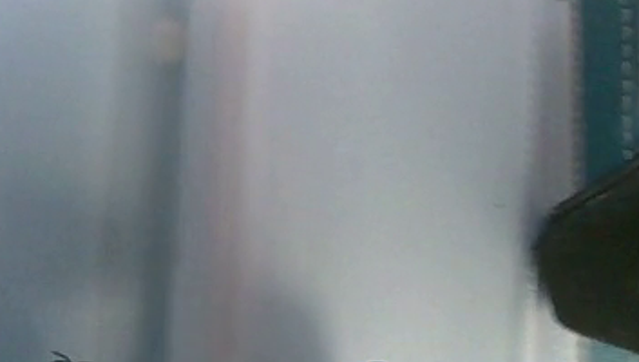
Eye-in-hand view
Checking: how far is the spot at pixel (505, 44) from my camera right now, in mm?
131 millimeters
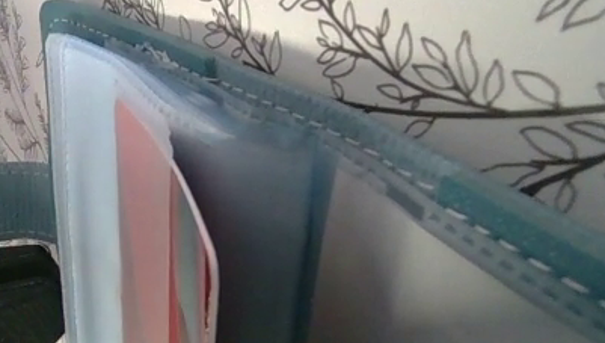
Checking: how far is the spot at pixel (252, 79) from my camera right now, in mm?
87 millimeters
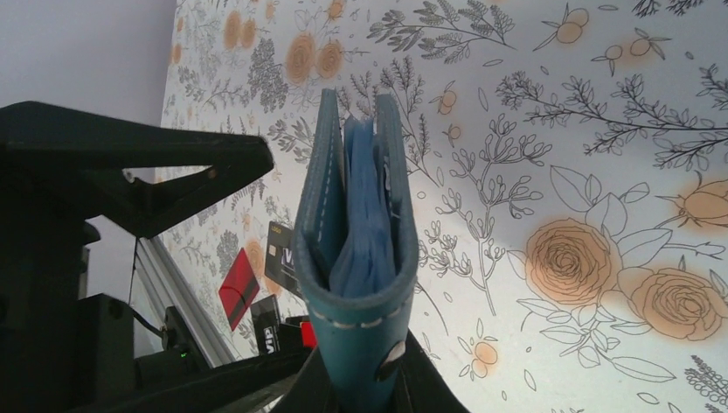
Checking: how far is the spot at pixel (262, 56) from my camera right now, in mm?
364 millimeters
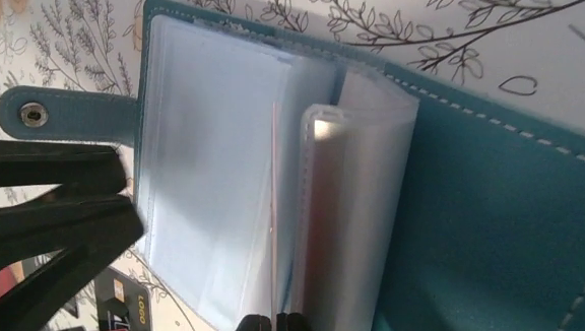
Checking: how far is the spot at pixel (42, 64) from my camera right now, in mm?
230 millimeters
